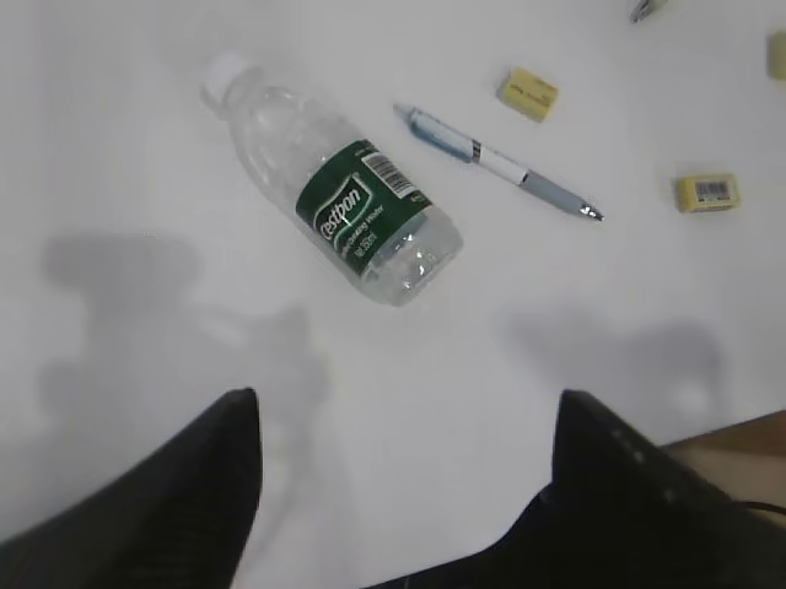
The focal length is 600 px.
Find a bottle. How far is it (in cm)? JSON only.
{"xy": [366, 207], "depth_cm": 31.2}
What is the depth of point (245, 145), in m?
0.374
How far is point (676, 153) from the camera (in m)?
0.393
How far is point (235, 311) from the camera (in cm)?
34.9
